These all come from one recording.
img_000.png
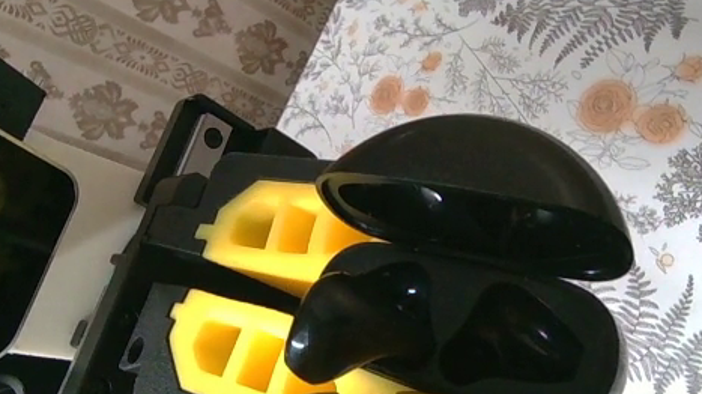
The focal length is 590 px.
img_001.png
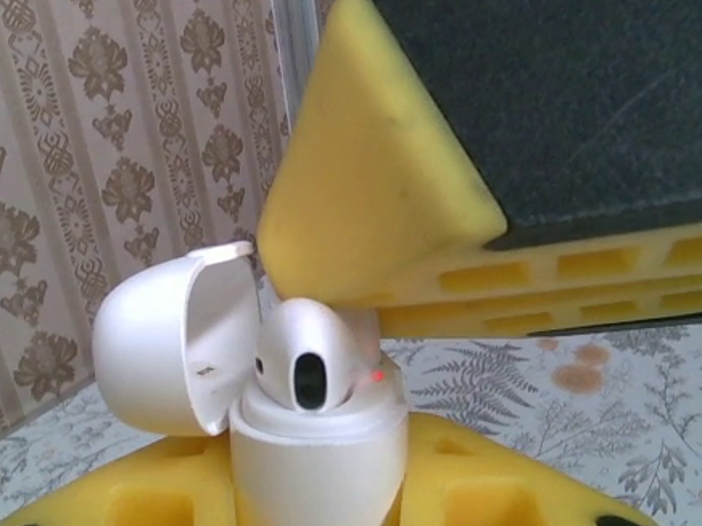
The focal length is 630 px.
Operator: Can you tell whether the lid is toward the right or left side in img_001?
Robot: Left
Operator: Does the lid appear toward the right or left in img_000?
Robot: Right
